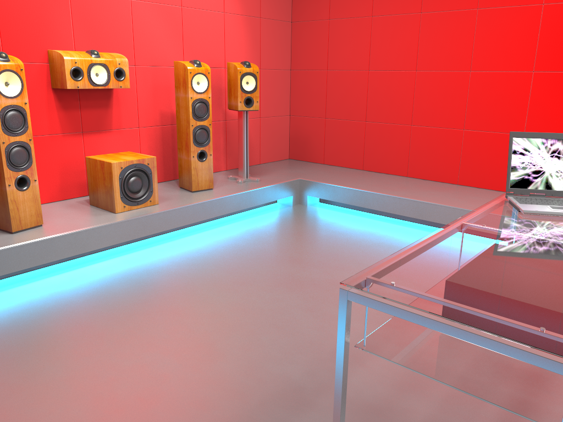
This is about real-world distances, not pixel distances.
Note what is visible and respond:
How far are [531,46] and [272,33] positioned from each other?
2.48 meters

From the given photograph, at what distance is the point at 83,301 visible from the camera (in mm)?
2638

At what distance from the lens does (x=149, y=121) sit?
417cm

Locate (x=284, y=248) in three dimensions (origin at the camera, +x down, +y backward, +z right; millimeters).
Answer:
(269, -3486, 22)

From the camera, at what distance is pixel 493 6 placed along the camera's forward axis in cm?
398

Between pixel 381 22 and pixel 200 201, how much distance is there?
2.50m

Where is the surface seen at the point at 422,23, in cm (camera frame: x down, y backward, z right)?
(-168, -438, 127)

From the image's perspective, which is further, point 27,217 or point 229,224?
point 229,224

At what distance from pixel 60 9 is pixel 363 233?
9.03 ft

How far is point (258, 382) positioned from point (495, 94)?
3.31 m

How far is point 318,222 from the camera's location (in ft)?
13.5

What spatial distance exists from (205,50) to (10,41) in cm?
171

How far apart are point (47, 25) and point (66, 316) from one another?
83.2 inches

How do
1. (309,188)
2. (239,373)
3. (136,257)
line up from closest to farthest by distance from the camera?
(239,373), (136,257), (309,188)

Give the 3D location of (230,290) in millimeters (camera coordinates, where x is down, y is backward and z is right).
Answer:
(458, -2793, -295)

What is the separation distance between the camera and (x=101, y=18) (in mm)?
3681

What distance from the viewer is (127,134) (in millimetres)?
4031

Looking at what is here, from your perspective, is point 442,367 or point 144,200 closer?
point 442,367

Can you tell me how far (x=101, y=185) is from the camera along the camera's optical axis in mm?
3437

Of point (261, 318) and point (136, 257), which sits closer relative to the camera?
point (261, 318)

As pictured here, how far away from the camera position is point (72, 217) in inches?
130

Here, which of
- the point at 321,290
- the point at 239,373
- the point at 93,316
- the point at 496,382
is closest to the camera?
the point at 496,382

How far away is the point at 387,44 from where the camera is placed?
4.64 meters
